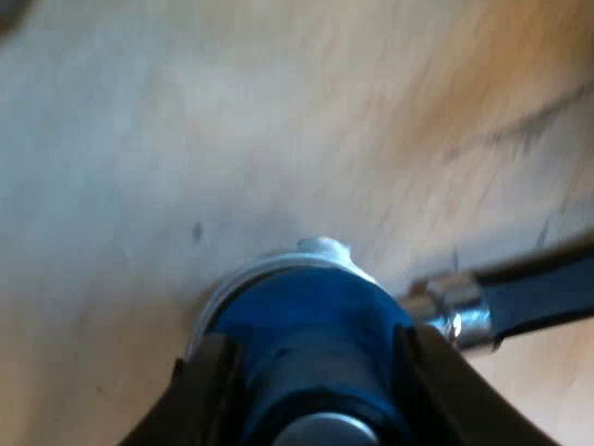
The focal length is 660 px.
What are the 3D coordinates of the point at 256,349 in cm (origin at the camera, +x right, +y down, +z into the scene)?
(-0.8, 2.6, 13.4)

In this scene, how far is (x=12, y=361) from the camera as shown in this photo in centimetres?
19.6

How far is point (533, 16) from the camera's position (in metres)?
0.243

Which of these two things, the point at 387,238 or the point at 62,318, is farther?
the point at 387,238

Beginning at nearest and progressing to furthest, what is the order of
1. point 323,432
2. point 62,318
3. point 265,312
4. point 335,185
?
point 323,432 → point 265,312 → point 62,318 → point 335,185

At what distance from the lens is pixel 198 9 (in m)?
0.221

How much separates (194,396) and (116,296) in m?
0.119

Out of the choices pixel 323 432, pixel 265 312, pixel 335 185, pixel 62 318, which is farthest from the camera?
pixel 335 185

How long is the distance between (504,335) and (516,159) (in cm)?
6.5

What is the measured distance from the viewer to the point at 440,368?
0.099m

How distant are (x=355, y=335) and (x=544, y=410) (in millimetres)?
119

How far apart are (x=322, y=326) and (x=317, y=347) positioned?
18 millimetres

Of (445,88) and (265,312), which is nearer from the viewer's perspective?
(265,312)

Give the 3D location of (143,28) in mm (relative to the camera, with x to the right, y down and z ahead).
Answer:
(-50, -63, 217)

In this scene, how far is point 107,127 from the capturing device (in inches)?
8.28

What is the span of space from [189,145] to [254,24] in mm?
47

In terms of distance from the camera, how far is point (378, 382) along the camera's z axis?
0.334 feet

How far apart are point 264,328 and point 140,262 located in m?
0.082

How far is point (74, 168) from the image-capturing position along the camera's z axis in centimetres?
20.7

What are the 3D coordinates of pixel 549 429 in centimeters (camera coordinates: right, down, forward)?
(8.5, 6.9, 22.1)

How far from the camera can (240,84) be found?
0.220 metres

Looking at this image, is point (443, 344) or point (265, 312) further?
point (265, 312)

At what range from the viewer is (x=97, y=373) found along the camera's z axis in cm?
20.0
